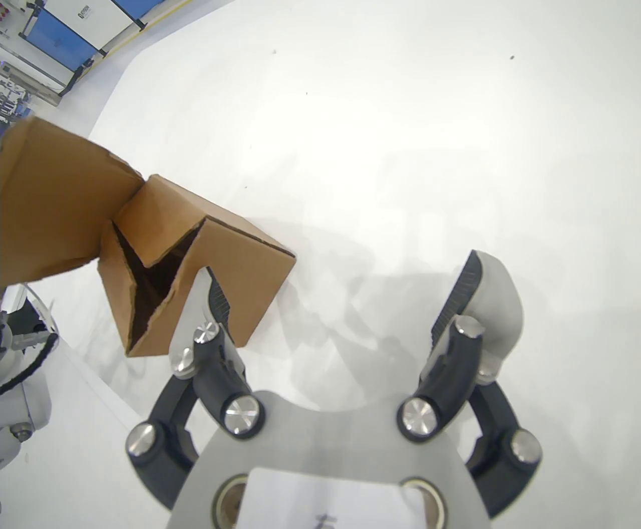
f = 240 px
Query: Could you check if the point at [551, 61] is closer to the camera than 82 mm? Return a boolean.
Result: False
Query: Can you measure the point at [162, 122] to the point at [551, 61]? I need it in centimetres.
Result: 46 cm.
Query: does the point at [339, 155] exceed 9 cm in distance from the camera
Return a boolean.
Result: True
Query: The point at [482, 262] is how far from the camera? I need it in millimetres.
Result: 91 mm.
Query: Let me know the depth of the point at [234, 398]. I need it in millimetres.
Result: 63 mm.
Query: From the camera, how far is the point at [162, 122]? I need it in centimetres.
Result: 35 cm.
